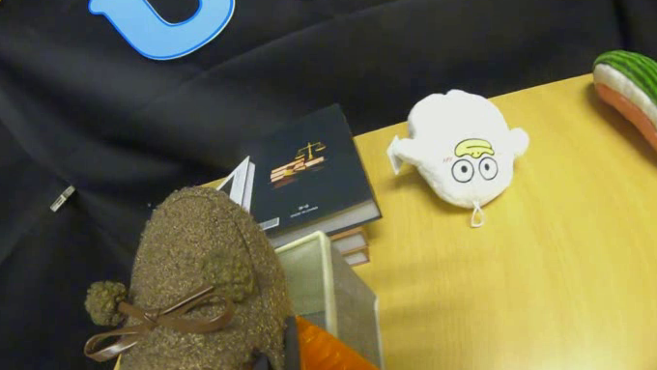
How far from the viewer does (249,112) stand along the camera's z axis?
69.9 cm

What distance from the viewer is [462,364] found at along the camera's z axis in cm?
26.7

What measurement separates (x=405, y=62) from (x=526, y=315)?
59.1 centimetres

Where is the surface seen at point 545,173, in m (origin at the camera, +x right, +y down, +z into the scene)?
(0.333, -0.022, 0.400)

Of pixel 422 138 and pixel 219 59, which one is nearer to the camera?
pixel 422 138

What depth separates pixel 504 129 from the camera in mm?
384

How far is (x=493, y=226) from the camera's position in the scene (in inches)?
15.10

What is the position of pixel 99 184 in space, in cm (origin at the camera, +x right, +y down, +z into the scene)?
(-65.1, -0.7, 74.1)

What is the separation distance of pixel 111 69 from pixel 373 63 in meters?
0.608

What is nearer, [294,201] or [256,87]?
[294,201]

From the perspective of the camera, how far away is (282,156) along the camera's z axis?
0.485 m

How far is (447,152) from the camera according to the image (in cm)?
39.2

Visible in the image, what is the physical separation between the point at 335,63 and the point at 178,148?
1.490 ft

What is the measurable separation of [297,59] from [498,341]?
0.661 metres

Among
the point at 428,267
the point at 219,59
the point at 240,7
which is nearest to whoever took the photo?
the point at 428,267

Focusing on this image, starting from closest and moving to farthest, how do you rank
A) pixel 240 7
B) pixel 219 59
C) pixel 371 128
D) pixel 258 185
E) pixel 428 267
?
pixel 428 267 → pixel 258 185 → pixel 240 7 → pixel 219 59 → pixel 371 128

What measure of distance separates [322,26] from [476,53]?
356mm

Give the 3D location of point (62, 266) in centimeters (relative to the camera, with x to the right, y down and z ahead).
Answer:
(-72.4, 26.1, 61.9)

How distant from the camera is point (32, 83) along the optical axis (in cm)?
53.0

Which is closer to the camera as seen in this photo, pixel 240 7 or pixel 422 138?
pixel 422 138

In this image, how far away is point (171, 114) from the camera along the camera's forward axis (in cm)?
67.4

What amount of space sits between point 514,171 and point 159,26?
74.7 cm

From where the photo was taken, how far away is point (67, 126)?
2.094 ft
